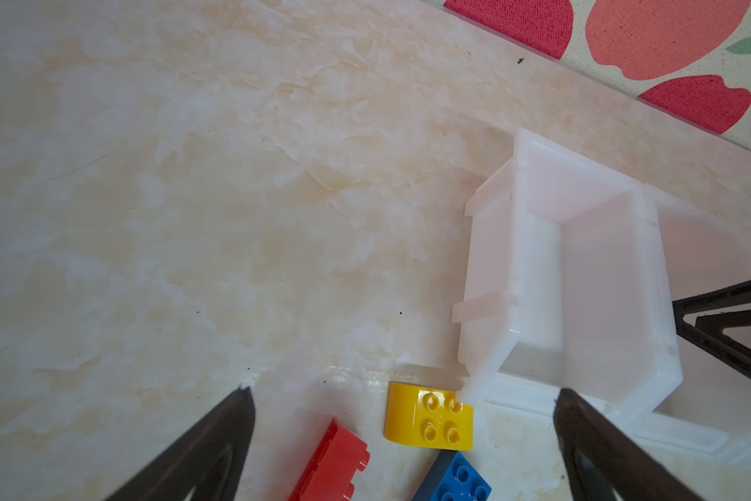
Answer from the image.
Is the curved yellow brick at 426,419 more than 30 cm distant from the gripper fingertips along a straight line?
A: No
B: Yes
A
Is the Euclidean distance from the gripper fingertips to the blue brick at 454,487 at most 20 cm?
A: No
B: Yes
B
